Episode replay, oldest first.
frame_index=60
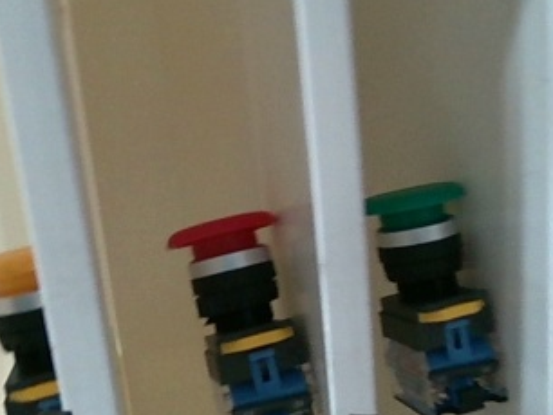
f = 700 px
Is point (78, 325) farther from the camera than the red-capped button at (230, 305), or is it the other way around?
red-capped button at (230, 305)
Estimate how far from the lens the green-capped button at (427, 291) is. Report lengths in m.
0.246
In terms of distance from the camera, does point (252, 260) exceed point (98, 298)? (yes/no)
yes
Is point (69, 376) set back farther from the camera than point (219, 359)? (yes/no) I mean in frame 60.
no
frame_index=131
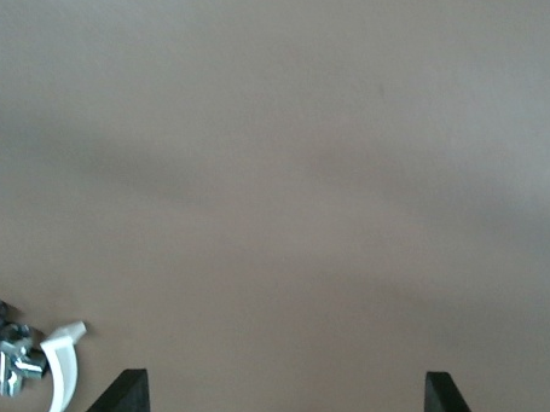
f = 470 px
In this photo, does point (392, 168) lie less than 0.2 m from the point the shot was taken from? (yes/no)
no
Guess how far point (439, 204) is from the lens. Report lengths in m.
0.363
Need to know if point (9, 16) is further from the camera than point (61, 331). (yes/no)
no
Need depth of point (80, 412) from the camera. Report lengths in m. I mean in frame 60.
0.164
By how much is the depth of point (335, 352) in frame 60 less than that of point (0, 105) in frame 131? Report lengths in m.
0.176
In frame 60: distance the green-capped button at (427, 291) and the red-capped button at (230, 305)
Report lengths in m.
0.069
